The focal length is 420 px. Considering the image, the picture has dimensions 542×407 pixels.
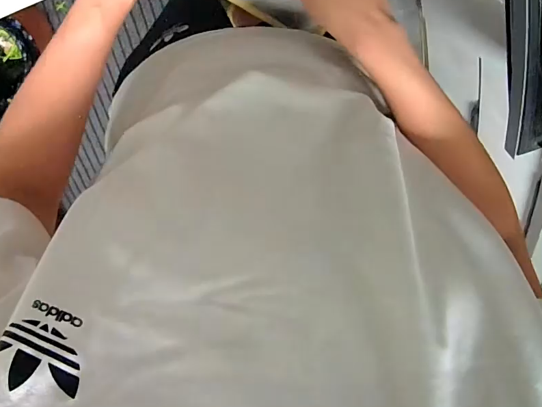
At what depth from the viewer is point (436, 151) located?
0.308 metres

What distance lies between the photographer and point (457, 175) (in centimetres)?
30.7

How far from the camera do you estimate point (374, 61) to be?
1.007ft

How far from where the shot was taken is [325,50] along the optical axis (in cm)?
34.9

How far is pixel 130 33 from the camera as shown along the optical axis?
0.552 meters

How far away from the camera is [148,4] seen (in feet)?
1.751

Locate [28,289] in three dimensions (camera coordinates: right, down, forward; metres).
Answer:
(-0.113, 0.045, 0.175)

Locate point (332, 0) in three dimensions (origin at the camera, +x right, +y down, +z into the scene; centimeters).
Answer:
(5.5, -15.4, 30.2)

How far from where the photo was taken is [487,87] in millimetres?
1012

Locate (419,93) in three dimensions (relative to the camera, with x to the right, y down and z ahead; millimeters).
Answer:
(119, -80, 306)

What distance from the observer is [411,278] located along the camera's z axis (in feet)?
0.649

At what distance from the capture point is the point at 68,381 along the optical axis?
148 mm
